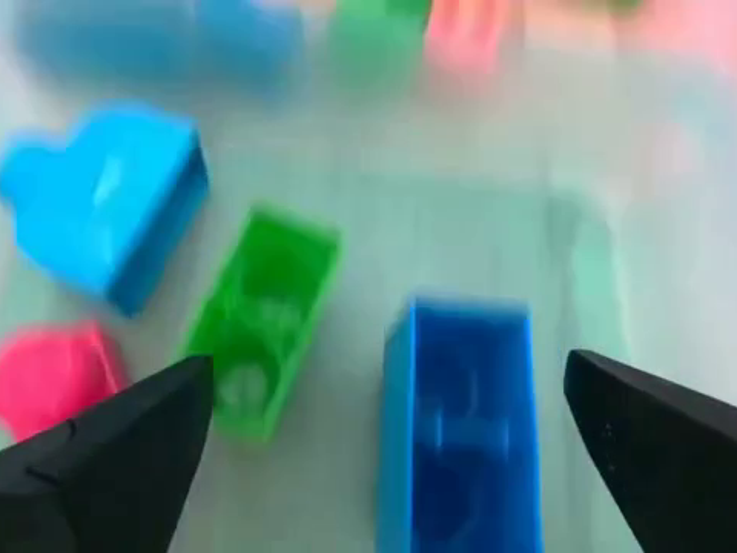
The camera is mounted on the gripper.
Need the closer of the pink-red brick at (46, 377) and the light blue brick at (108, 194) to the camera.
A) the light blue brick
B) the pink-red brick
B
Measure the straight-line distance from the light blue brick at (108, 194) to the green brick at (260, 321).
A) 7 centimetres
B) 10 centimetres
A
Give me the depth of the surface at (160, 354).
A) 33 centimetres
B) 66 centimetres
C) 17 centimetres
C
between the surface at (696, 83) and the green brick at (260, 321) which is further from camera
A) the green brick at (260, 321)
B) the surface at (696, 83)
B
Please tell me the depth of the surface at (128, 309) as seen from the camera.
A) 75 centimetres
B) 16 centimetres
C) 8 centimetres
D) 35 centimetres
B
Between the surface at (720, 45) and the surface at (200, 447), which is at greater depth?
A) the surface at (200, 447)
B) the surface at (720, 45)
B
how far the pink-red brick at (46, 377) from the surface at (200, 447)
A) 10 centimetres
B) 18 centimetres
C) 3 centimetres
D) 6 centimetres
D
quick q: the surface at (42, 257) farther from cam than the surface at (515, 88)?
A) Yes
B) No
B
